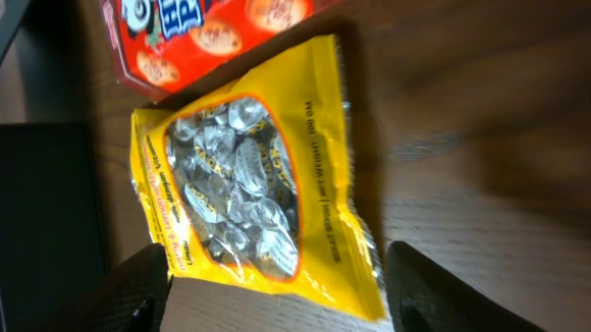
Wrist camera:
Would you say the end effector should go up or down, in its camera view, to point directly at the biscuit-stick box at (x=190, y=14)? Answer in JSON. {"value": "up"}
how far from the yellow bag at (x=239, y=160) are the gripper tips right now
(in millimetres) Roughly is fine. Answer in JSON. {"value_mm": 57}
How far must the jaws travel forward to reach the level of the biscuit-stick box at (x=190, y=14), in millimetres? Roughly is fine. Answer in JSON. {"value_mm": 66}
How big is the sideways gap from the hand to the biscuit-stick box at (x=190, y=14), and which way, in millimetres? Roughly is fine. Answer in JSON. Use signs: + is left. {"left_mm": 32}
